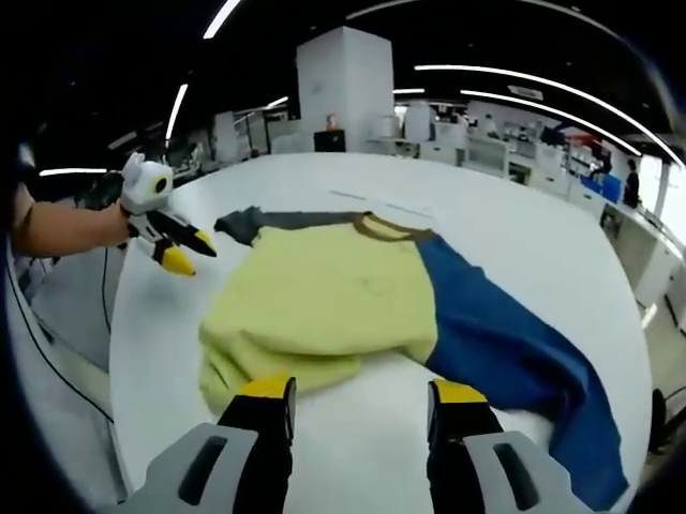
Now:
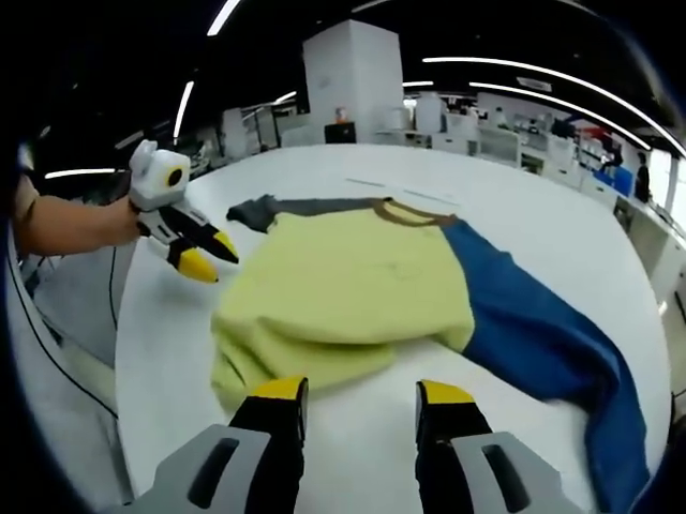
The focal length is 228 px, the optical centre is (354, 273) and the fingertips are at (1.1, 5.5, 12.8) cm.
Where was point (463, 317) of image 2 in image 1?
[428, 330]
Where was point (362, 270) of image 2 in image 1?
[337, 285]
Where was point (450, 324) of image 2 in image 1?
[415, 338]
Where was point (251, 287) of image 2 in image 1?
[235, 300]
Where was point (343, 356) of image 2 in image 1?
[313, 366]
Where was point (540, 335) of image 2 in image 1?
[505, 348]
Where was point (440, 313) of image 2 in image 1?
[407, 326]
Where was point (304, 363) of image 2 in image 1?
[279, 371]
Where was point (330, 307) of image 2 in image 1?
[303, 322]
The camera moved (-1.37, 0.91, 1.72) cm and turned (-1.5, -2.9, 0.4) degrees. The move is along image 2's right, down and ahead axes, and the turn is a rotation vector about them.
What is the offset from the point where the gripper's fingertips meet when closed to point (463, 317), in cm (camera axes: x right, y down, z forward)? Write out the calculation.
Match in image 1: (428, 330)
Lens distortion: too large to triangulate
Estimated depth ~ 16.0 cm
Right of the camera ~ 8.5 cm
Down from the camera ~ 3.4 cm
From the fingertips = (right, down, depth) - fingertips = (8.5, 3.4, 16.0) - (1.1, 5.5, 12.8) = (7.4, -2.1, 3.2) cm
Would the fingertips close on that exact spot? no
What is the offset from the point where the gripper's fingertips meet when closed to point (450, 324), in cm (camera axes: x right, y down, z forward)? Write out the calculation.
Match in image 1: (415, 338)
Lens distortion: too large to triangulate
Estimated depth ~ 15.2 cm
Right of the camera ~ 7.0 cm
Down from the camera ~ 3.7 cm
From the fingertips = (right, down, depth) - fingertips = (7.0, 3.7, 15.2) - (1.1, 5.5, 12.8) = (5.9, -1.8, 2.4) cm
Would the fingertips close on that exact spot? no
